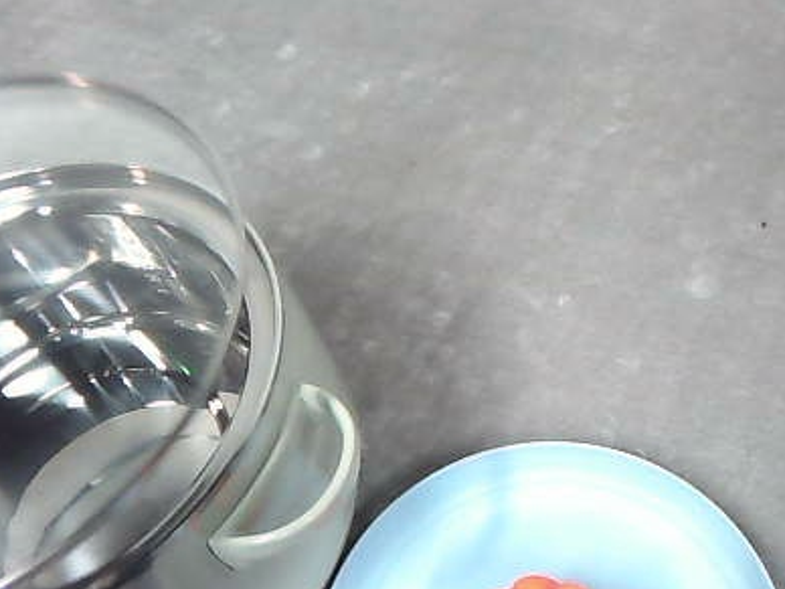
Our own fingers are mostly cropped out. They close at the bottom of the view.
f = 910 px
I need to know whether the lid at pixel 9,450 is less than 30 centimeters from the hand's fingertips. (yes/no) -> no
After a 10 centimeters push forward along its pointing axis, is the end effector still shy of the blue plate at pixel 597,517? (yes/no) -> yes
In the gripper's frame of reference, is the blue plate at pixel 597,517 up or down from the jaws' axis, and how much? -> 13.6 centimeters down
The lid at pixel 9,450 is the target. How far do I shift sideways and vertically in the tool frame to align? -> 23.3 centimeters left; 11.6 centimeters down
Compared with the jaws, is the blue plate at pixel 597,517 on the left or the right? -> right
